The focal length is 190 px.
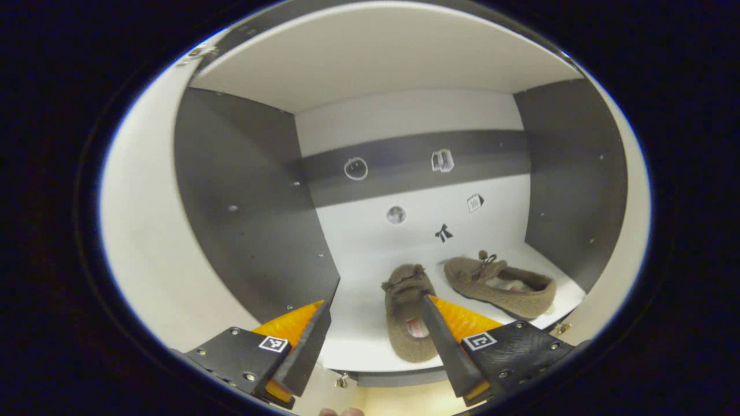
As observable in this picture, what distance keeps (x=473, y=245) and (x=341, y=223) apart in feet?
1.05

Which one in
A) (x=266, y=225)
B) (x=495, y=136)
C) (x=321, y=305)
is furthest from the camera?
(x=495, y=136)

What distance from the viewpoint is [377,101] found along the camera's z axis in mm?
303

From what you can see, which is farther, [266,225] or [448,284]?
[448,284]

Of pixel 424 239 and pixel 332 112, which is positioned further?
pixel 424 239

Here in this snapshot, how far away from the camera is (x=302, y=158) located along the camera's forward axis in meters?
0.34

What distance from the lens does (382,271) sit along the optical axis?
42.4 cm

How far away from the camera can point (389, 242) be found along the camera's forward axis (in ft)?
1.30

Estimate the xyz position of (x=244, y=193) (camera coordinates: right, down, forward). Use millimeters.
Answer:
(-149, -22, 180)

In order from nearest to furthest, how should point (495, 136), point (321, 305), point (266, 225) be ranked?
1. point (321, 305)
2. point (266, 225)
3. point (495, 136)

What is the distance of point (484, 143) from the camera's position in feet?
1.04

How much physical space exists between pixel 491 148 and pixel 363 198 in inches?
12.13

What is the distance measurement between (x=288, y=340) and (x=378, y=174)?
12.92 inches

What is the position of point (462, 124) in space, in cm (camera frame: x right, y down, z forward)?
(18.8, -20.0, 30.8)

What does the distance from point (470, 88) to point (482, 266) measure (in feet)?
1.37

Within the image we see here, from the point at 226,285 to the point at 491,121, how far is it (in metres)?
0.53

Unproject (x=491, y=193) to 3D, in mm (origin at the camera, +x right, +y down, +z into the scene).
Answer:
(273, -42, 351)

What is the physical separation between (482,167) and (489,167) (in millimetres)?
21

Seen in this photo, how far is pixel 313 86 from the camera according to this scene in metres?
0.22

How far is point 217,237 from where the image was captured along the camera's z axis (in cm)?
12.8

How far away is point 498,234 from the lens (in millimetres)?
382

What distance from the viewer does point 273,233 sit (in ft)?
0.74

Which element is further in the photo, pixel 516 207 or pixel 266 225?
pixel 516 207
